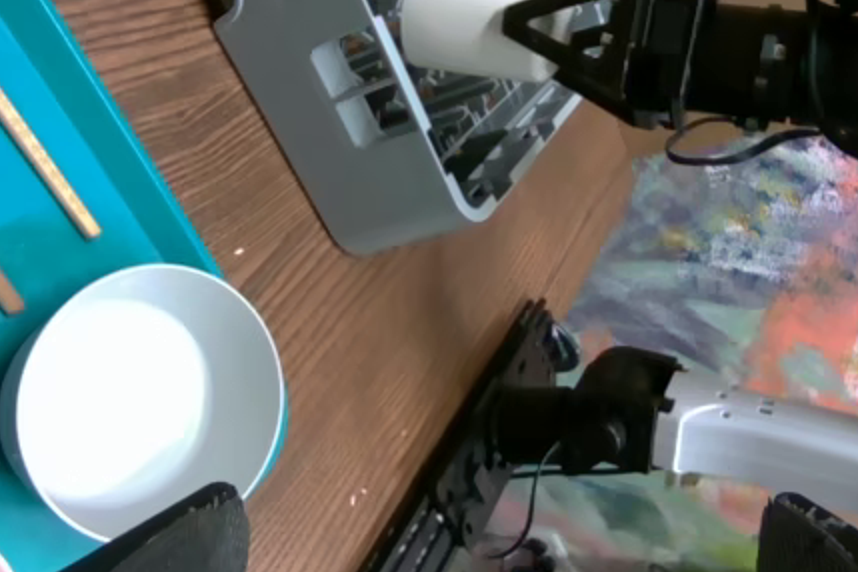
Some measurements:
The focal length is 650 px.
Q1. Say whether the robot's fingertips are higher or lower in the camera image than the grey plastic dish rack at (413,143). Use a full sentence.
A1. In the camera image, the robot's fingertips appear lower than the grey plastic dish rack at (413,143).

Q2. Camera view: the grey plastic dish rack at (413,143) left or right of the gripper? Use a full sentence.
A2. With respect to the fingers, the grey plastic dish rack is located on the left.

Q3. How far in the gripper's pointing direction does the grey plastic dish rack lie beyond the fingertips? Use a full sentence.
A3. Ignoring sideways offset, the grey plastic dish rack is ahead of the fingertips along the gripper's pointing direction by 12.0 in.

